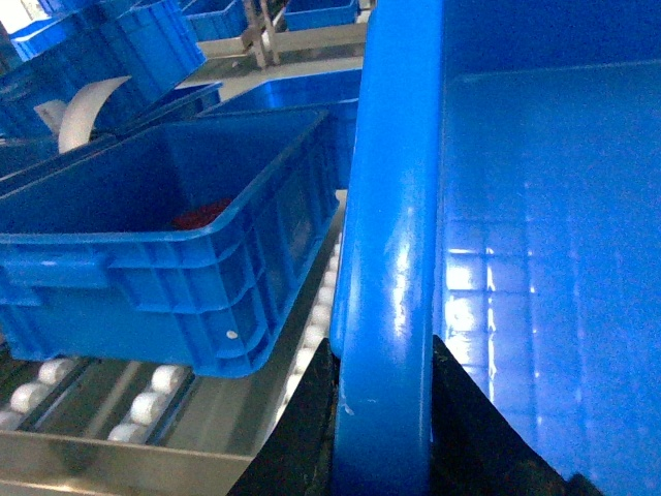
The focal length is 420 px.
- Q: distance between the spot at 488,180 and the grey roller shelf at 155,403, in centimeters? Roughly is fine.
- 37 centimeters
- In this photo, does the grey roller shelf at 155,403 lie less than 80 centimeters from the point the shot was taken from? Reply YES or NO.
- YES
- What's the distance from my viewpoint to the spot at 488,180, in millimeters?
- 250 millimeters
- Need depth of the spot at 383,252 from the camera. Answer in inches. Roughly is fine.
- 3 inches
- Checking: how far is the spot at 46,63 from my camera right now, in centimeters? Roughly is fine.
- 78 centimeters
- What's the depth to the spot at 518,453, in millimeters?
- 65 millimeters
